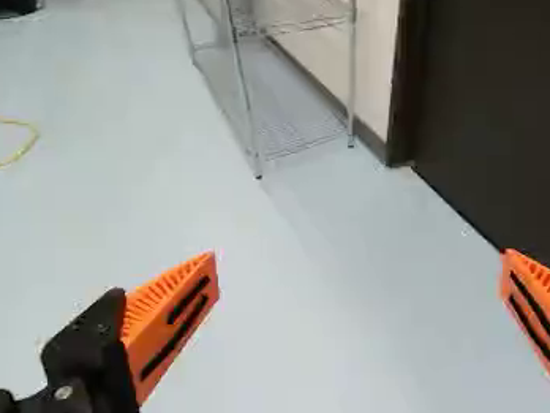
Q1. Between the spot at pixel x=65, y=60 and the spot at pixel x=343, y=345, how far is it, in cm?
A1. The distance is about 224.8 centimetres.

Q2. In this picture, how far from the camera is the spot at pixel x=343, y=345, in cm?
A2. Approximately 93.6 centimetres.

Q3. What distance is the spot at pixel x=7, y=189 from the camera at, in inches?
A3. Looks like 60.1 inches.

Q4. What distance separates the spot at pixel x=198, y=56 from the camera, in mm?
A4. The spot at pixel x=198, y=56 sits about 2184 millimetres away.

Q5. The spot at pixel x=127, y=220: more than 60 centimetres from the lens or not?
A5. Yep

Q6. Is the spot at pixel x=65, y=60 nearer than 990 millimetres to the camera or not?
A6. Nope

